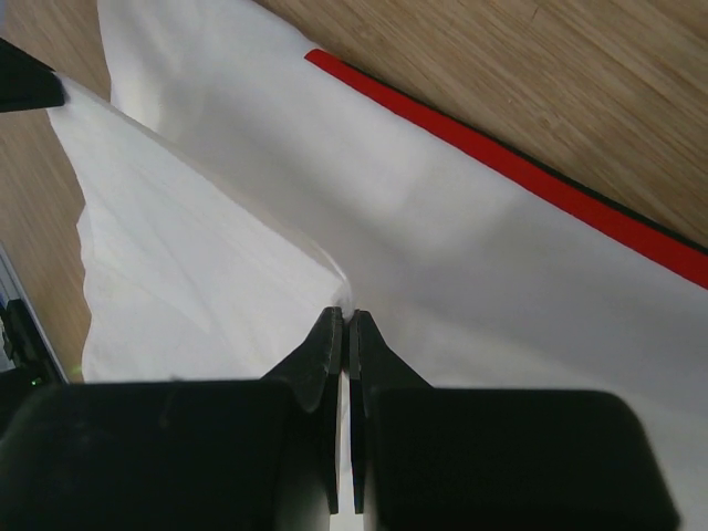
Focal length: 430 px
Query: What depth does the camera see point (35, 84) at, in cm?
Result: 17.9 cm
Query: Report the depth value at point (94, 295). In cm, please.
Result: 33.2 cm
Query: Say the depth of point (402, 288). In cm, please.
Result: 16.9 cm
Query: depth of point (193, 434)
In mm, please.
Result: 32 mm
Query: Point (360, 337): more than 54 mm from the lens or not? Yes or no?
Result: yes
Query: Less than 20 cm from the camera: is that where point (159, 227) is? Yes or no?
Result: no
